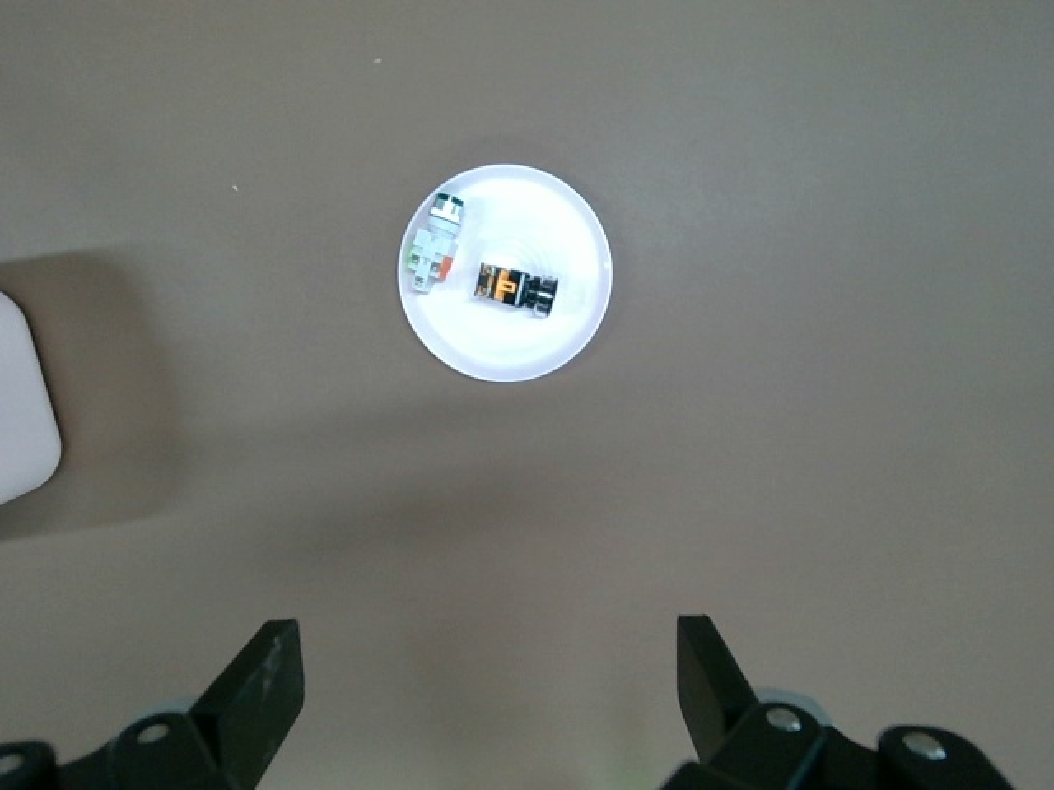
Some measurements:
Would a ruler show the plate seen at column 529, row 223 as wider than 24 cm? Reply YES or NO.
NO
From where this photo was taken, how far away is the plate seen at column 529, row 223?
approx. 21.7 in
